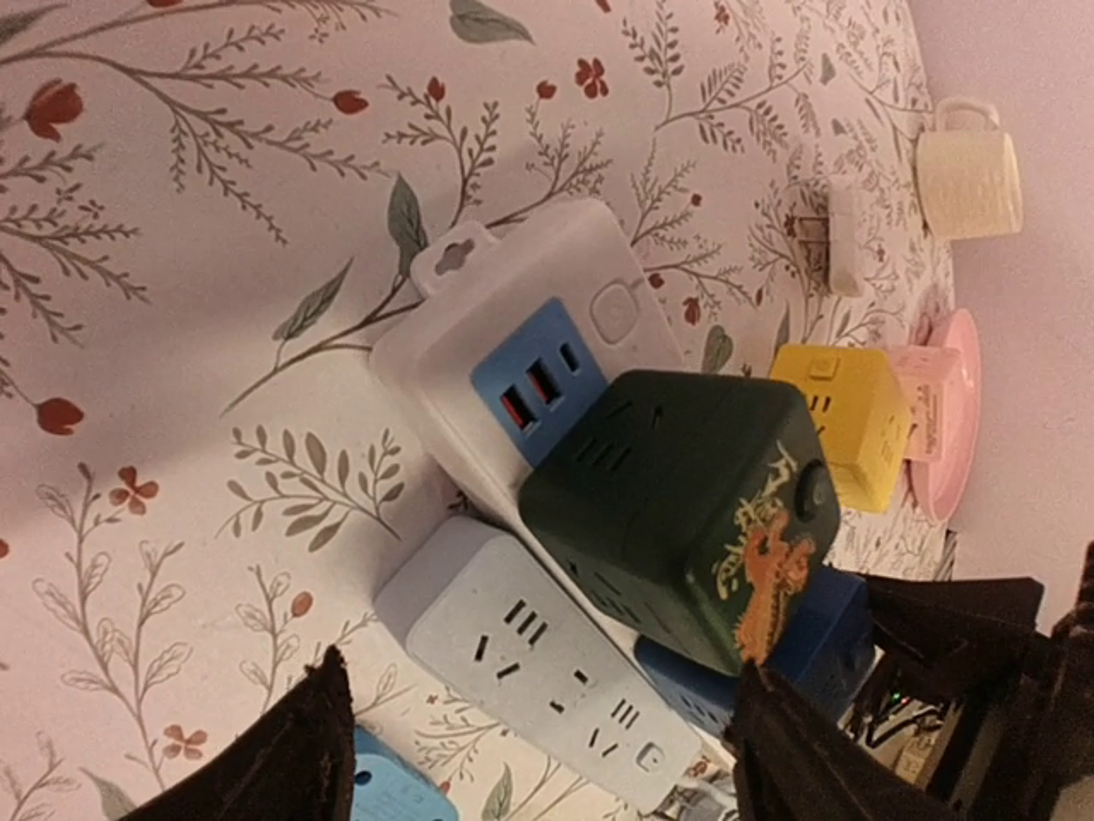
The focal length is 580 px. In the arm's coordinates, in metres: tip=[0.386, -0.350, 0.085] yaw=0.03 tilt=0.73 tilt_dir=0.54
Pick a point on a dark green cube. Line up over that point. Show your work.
Dark green cube: pixel (686, 505)
Where the gripper would land: (369, 560)
Error right in the picture ≈ 0.036 m
Error up in the picture ≈ 0.029 m
Picture right, in the arm's axes = (cos(yaw), sin(yaw)) = (cos(0.03), sin(0.03)) = (1.000, 0.030)
Picture up, in the arm's axes = (-sin(yaw), cos(yaw)) = (-0.030, 1.000)
Move = error right × picture right + error up × picture up = 0.036 × (1.000, 0.030) + 0.029 × (-0.030, 1.000) = (0.035, 0.030) m
New position = tip + move = (0.386, -0.350) + (0.035, 0.030) = (0.421, -0.320) m
Distance to move = √(0.035² + 0.030²) = 0.046 m
Lined up already (within 0.02 m)? 0.046 ≥ 0.02, so no
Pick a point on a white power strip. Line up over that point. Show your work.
White power strip: pixel (472, 608)
Where the gripper would land: (369, 560)
Error right in the picture ≈ 0.018 m
Error up in the picture ≈ -0.009 m
Picture right, in the arm's axes = (cos(yaw), sin(yaw)) = (cos(0.03), sin(0.03)) = (1.000, 0.030)
Picture up, in the arm's axes = (-sin(yaw), cos(yaw)) = (-0.030, 1.000)
Move = error right × picture right + error up × picture up = 0.018 × (1.000, 0.030) + (-0.009) × (-0.030, 1.000) = (0.018, -0.008) m
New position = tip + move = (0.386, -0.350) + (0.018, -0.008) = (0.404, -0.358) m
Distance to move = √(0.018² + (-0.008)²) = 0.01970 m
Lined up already (within 0.02 m)? 0.01970 < 0.02, so yes
